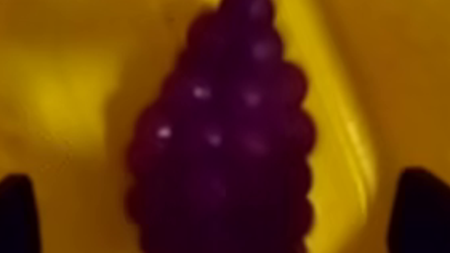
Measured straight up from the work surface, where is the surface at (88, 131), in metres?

0.000m

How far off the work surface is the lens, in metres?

0.259m

